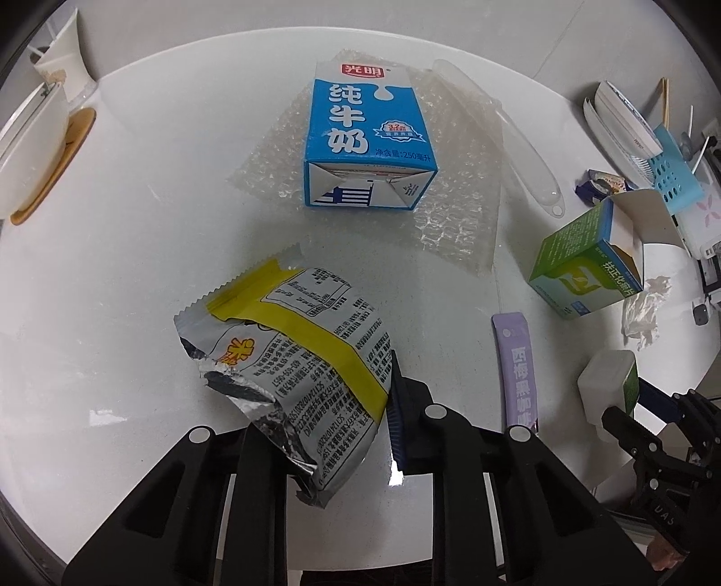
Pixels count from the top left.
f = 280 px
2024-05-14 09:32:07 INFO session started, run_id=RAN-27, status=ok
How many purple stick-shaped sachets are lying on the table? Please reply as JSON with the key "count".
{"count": 1}
Give the depth of point [203, 495] relative to the camera. (in mm) Answer in JSON.
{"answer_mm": 46}
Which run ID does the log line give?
The run ID in the log line is RAN-27.
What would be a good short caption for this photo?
Robot gripper above a cluttered white table
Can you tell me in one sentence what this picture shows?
A black gripper holds a silver and yellow snack packet over a white table scattered with cartons, packets, bubble wrap and other household items.
